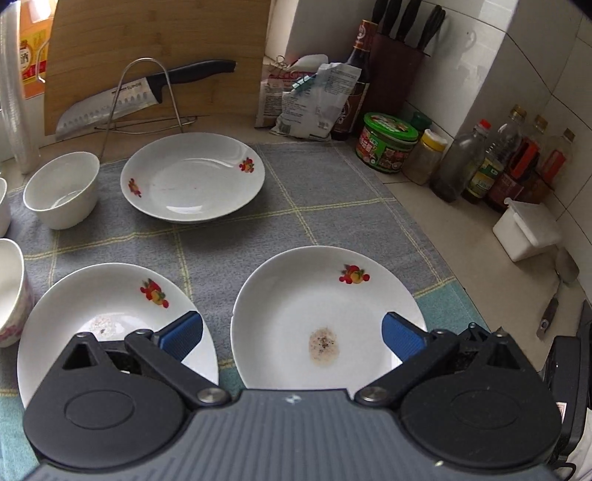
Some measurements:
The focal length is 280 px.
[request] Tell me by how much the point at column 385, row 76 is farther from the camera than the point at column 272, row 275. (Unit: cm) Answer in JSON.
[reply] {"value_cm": 17.9}
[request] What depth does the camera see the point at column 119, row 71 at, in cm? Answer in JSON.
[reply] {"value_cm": 27.6}
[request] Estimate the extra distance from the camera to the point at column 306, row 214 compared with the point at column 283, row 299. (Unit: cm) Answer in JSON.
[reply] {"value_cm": 9.2}
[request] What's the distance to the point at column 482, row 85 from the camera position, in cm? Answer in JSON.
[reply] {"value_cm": 33.3}
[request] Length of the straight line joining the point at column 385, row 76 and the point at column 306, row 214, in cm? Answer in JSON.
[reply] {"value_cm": 33.3}
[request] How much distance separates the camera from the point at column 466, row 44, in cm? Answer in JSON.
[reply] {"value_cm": 32.2}
